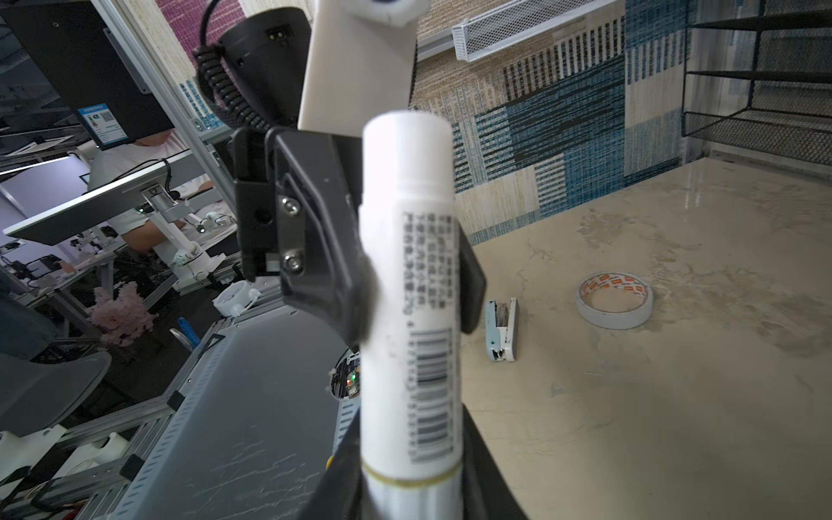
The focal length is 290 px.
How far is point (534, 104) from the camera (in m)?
0.626
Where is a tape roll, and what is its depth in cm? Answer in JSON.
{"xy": [602, 280], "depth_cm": 45.2}
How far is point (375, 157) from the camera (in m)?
0.063
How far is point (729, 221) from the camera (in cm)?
47.4
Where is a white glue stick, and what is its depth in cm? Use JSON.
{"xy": [411, 405], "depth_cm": 6.5}
